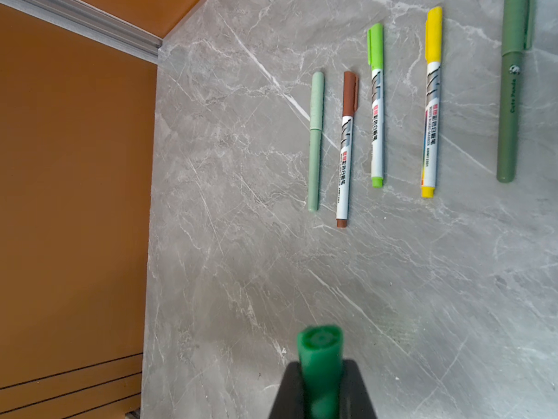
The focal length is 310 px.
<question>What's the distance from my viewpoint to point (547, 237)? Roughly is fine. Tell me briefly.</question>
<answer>Along the camera's viewing axis, point (547, 237) is 18 centimetres out.</answer>
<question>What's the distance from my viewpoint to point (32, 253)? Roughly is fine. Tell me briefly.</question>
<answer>Along the camera's viewing axis, point (32, 253) is 61 centimetres out.</answer>
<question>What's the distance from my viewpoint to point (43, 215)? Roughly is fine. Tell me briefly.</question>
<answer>Along the camera's viewing axis, point (43, 215) is 62 centimetres out.</answer>
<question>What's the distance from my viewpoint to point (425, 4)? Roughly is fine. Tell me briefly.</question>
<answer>Along the camera's viewing axis, point (425, 4) is 25 centimetres out.</answer>
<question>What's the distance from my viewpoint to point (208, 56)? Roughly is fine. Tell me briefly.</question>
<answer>Along the camera's viewing axis, point (208, 56) is 54 centimetres out.</answer>
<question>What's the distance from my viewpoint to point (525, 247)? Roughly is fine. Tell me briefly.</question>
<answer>Along the camera's viewing axis, point (525, 247) is 18 centimetres out.</answer>
